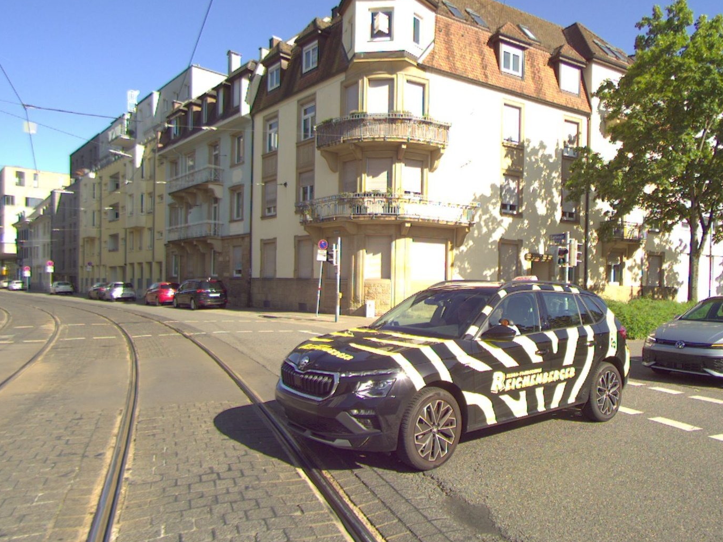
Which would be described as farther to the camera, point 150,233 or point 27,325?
point 150,233

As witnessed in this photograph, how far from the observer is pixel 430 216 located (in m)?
23.0

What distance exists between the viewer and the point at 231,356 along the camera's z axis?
9.94m

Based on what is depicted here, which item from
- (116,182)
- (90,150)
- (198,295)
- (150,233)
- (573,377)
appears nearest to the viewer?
(573,377)

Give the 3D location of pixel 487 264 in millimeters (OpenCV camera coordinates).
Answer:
(6368, -328, 25668)

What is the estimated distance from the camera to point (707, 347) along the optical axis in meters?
7.70

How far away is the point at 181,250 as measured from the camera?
39735 millimetres

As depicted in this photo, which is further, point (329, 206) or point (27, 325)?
point (329, 206)

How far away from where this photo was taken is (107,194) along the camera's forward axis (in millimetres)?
55241

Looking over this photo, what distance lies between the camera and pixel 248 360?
938cm

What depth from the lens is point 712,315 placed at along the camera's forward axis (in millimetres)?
8414

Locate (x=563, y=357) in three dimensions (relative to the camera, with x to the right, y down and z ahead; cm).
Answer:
(207, 85, 516)

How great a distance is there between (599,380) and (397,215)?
1735 centimetres

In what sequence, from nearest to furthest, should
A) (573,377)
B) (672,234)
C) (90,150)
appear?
(573,377)
(672,234)
(90,150)

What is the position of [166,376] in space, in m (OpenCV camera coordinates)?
(-2.81, 1.48, 7.81)

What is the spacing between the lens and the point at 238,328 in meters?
15.4

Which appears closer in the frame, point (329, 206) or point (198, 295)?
point (329, 206)

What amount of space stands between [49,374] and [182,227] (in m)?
30.7

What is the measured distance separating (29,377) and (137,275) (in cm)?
4268

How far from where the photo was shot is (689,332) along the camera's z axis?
314 inches

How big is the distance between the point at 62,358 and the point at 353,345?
23.8 feet

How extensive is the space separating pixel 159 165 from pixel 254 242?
17032 millimetres

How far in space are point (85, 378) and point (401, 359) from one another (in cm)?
554
